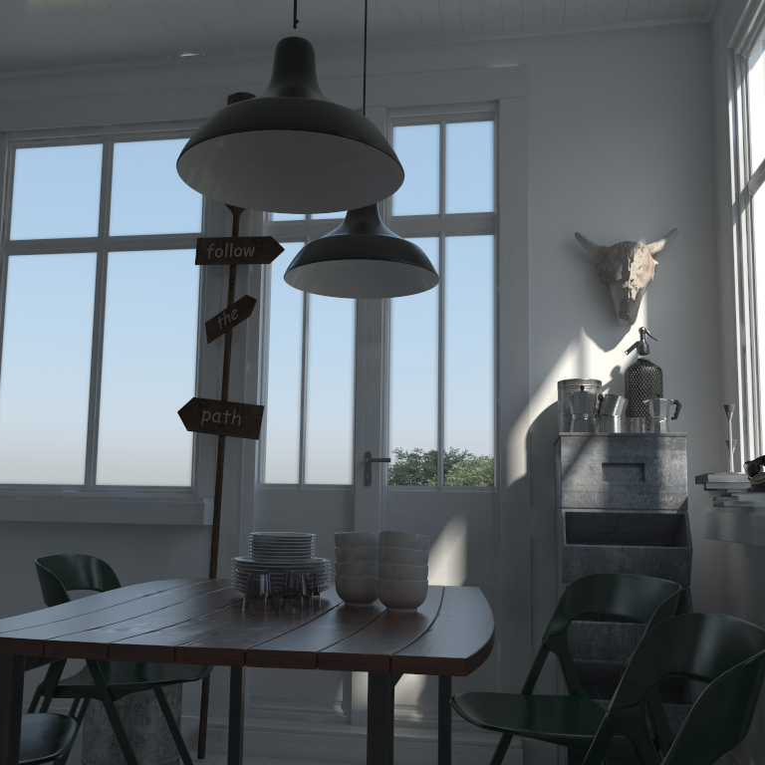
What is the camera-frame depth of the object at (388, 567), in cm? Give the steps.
Edge pixels: (335, 570), (428, 570)
Physical size across the view ≈ 26.1 cm
Size in pixels = 428 - 335 = 93 px
Focal length ≈ 880 px
Depth = focal length · physical size / size in pixels = 880 · 26.1 / 93 = 247.0 cm
